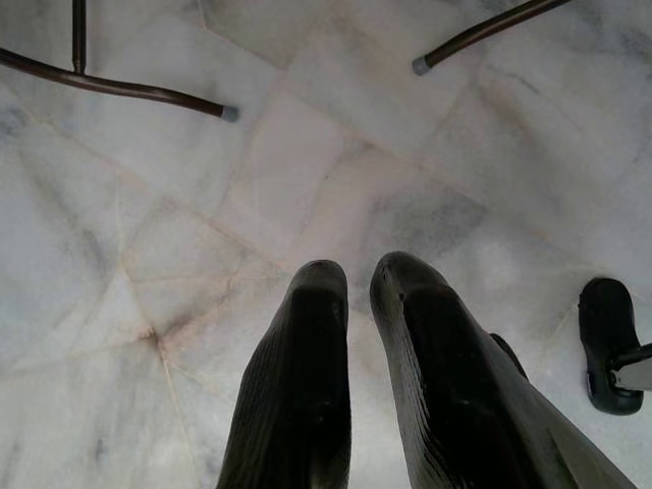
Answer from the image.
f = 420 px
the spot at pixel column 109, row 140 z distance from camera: 77.2 centimetres
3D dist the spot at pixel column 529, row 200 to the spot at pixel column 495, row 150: 9.6 centimetres
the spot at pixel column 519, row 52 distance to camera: 67.5 centimetres
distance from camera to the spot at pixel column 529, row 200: 65.6 centimetres
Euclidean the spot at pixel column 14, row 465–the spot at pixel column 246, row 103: 77.0 centimetres
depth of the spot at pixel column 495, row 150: 66.8 centimetres
